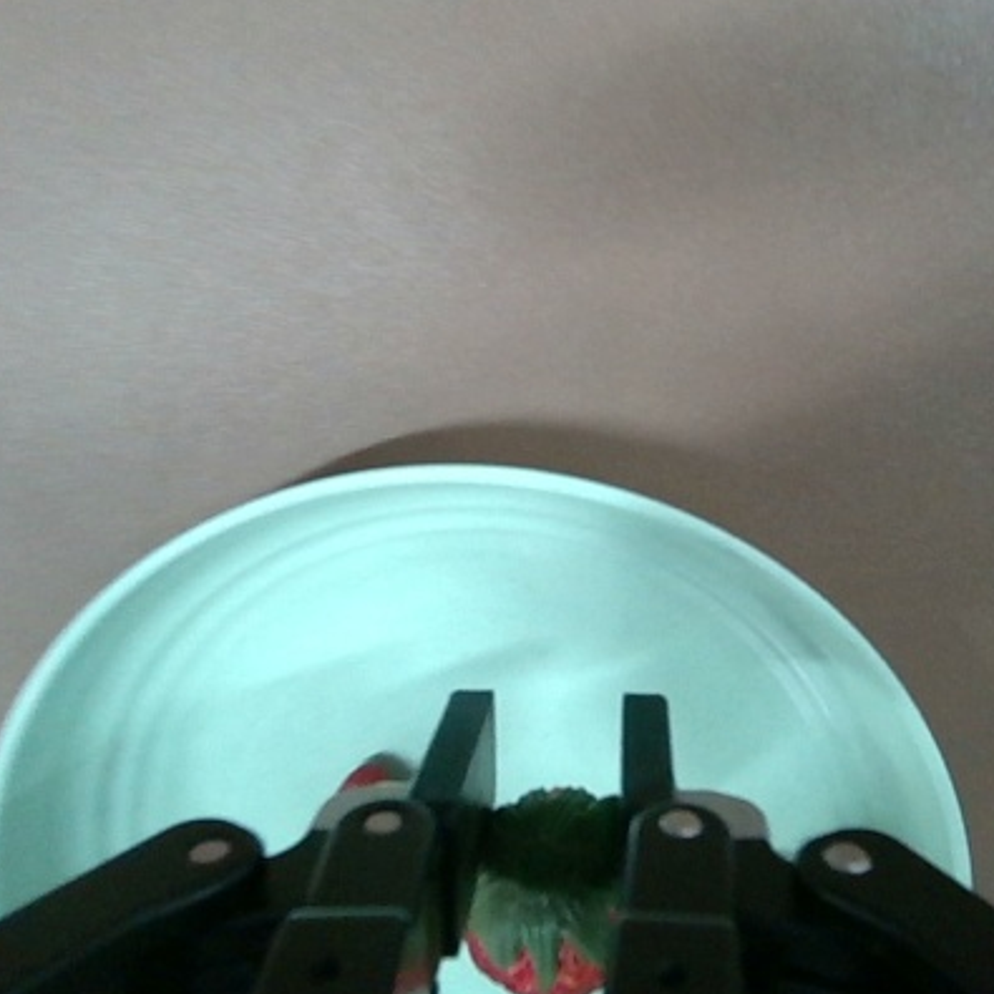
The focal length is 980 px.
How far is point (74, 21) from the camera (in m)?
0.179
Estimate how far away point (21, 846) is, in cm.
19.6
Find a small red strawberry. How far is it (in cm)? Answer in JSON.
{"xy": [539, 929], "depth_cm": 13.2}
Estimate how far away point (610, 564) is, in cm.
19.6
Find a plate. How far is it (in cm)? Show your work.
Pixel: (298, 635)
Endpoints: (16, 702), (886, 666)
Size in pixels = sqrt((886 - 16)^2 + (702 - 666)^2) = 871 px
True size: about 16.3 cm
Depth = focal length * true size / size in pixels = 980 * 16.3 / 871 = 18.3 cm
